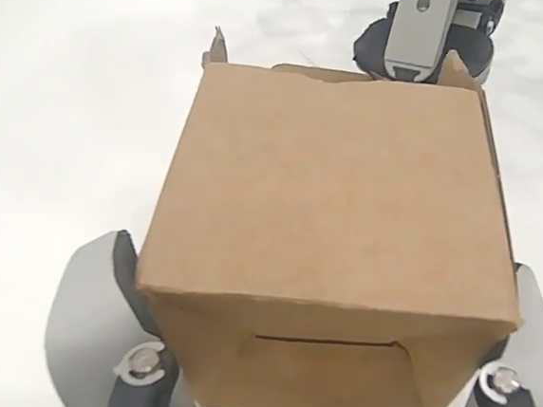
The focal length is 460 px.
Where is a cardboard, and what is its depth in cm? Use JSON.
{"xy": [326, 264], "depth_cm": 9.8}
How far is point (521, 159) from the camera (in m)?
0.250
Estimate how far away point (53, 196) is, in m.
0.199
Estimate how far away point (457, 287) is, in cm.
9.5
